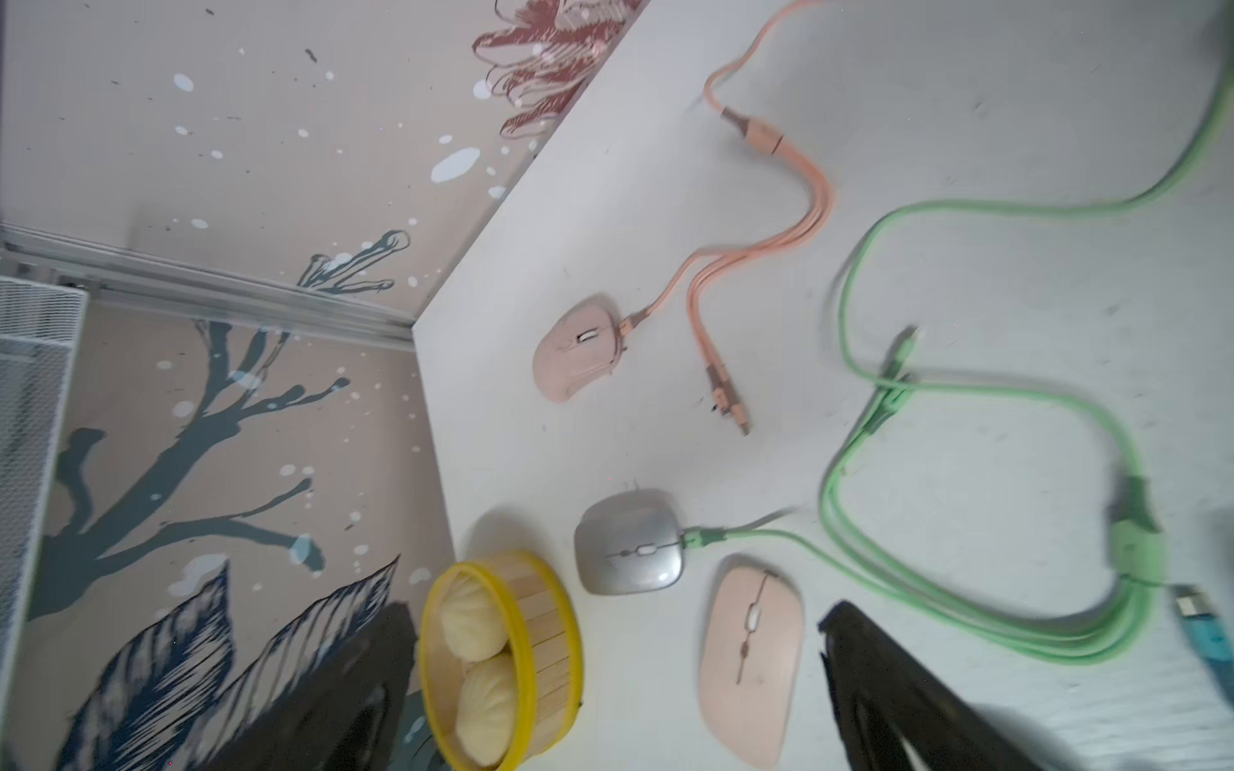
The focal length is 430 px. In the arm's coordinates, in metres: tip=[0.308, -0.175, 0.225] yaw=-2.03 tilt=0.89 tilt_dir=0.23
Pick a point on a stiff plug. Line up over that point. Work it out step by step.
Stiff plug: at (702, 536)
Going straight down, the gripper lands at: (835, 517)
Offset right in the picture ≈ -0.090 m
Offset up in the picture ≈ -0.019 m
Picture right, in the arm's axes = (cos(yaw), sin(yaw)) = (cos(-2.03), sin(-2.03)) = (-0.443, -0.896)
Picture up, in the arm's axes = (-sin(yaw), cos(yaw)) = (0.896, -0.443)
Move = offset right * picture right + offset up * picture up = -0.090 * (-0.443, -0.896) + (-0.019) * (0.896, -0.443) = (0.023, 0.089) m
Target = tip + move = (0.308, -0.175) + (0.023, 0.089) = (0.331, -0.086) m
Length of the move = sqrt(0.023^2 + 0.089^2) = 0.092 m
Already lined up (within 0.02 m)? 0.092 >= 0.02, so no
